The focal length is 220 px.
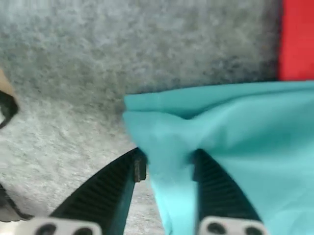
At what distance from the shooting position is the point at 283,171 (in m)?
0.109

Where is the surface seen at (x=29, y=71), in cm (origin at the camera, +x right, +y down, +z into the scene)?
(-6.0, -2.1, 10.0)

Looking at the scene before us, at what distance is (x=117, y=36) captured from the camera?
8.2cm

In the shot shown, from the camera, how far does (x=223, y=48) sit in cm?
7.9

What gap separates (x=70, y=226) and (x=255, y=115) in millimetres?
79

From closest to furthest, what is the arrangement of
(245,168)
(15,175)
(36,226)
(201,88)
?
(36,226)
(201,88)
(245,168)
(15,175)

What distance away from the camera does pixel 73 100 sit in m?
0.108

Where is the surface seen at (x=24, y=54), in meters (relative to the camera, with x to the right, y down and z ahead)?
(-0.059, -0.027, 0.094)

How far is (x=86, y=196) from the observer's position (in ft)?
0.294

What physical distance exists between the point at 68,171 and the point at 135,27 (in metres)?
0.115

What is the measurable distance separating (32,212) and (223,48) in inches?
9.14

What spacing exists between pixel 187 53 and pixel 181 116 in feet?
0.096

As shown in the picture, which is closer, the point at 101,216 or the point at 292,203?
the point at 101,216

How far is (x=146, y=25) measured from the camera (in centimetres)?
7.8

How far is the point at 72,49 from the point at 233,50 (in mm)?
62

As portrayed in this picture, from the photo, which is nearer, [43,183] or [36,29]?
[36,29]

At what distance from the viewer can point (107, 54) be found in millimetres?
88

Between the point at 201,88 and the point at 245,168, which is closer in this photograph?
the point at 201,88

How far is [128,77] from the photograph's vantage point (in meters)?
0.094

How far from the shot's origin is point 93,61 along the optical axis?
0.300 feet

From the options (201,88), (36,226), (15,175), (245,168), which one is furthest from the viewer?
(15,175)

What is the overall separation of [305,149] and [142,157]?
0.076 meters

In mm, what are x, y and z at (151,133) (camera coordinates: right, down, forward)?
(-5, 8, 108)
